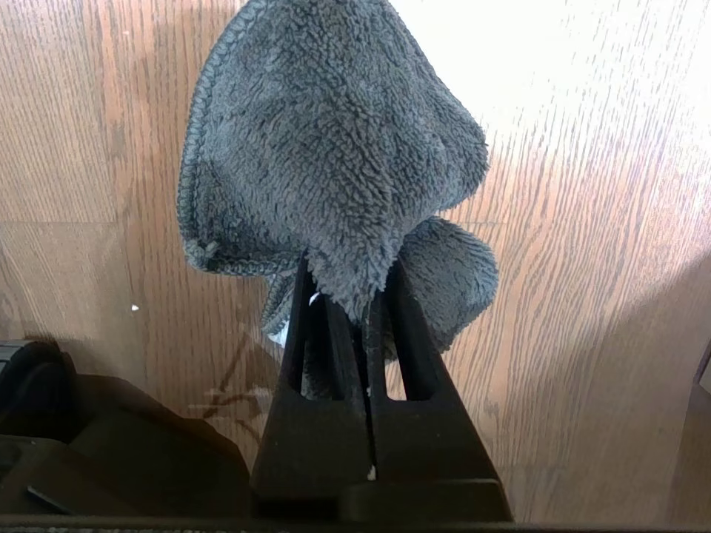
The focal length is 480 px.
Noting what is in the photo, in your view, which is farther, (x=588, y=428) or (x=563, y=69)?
(x=588, y=428)

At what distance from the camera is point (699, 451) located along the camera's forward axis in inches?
23.31

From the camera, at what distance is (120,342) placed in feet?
1.667

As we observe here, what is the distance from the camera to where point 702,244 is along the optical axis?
48.9 cm

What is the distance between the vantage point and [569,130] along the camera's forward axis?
1.446ft

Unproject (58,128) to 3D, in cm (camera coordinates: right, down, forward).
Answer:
(-27.3, -12.7, 41.1)

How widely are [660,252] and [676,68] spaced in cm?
16.8

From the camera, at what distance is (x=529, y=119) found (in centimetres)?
43.4

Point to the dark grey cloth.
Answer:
(322,147)

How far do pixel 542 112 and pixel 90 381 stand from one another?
550 mm

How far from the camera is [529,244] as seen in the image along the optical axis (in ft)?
1.585

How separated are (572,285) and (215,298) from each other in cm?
36.3

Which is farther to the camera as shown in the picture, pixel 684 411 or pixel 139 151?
pixel 684 411

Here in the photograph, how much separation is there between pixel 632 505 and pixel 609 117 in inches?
18.82

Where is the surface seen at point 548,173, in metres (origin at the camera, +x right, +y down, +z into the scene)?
(0.173, -0.085, 0.455)

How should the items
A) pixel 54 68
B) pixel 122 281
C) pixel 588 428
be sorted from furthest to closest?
pixel 588 428, pixel 122 281, pixel 54 68

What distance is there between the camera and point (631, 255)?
490 millimetres

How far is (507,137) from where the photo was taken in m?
0.440
